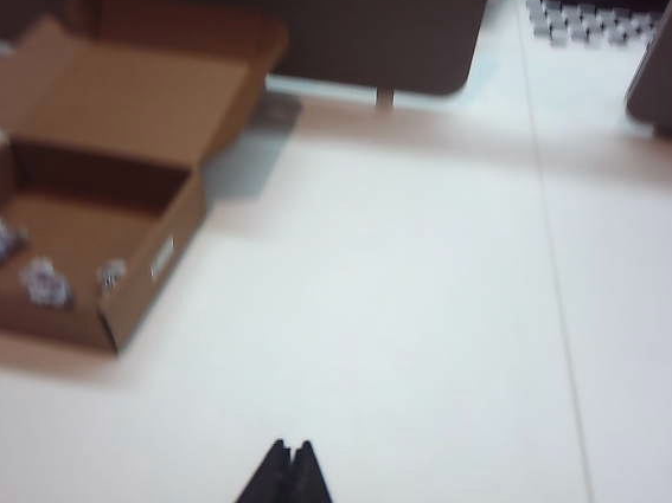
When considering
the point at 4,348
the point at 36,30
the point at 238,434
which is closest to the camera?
the point at 238,434

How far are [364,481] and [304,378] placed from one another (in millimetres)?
93

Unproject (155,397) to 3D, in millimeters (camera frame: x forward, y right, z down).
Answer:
(414, -137, 111)

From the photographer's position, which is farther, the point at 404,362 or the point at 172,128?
the point at 172,128

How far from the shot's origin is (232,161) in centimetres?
63.4

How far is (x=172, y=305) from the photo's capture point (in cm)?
47.8

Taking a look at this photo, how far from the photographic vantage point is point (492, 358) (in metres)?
0.454

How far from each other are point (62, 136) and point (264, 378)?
0.326 m

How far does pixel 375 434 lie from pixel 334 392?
0.046 metres

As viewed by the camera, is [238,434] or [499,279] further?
[499,279]

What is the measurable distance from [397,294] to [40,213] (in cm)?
36.7

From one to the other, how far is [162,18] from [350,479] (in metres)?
0.549

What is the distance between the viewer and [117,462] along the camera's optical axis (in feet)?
1.236

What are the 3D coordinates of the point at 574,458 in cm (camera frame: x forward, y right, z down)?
(39.3, 17.5, 15.2)

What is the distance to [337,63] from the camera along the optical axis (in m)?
0.696

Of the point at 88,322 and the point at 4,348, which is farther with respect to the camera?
the point at 4,348

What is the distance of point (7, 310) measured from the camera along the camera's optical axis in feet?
1.361

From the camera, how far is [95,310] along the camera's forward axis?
1.293 feet

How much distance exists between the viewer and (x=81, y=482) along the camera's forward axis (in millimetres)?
366

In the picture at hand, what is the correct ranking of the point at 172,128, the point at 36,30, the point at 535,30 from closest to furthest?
1. the point at 172,128
2. the point at 36,30
3. the point at 535,30

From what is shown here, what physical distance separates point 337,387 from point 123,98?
1.275 ft

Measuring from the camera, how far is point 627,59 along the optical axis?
876 millimetres

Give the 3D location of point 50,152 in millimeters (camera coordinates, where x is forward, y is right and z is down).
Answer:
(546, -284, -99)
